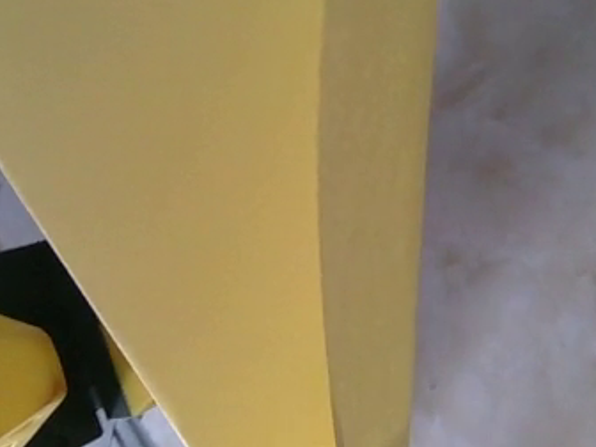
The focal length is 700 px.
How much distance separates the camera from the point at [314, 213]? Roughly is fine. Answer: 5 inches
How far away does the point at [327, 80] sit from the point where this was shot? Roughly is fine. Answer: 5 inches
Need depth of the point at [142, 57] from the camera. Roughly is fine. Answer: 5 inches
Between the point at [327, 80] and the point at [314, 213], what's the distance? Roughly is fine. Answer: 1 inch
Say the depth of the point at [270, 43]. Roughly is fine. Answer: 5 inches
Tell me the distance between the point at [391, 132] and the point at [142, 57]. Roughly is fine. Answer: 2 inches
